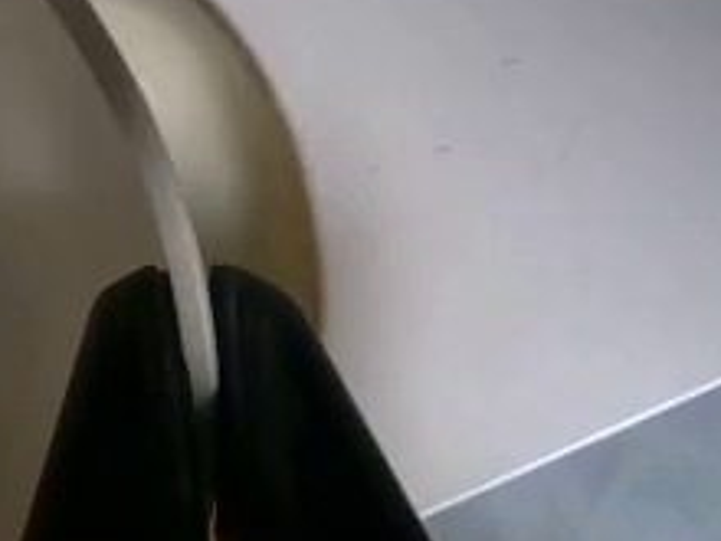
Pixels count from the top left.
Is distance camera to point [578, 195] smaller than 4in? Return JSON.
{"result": false}
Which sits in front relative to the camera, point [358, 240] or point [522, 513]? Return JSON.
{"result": "point [358, 240]"}
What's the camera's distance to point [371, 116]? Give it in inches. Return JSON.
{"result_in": 7.3}
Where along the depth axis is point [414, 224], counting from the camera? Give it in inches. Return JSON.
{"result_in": 7.2}
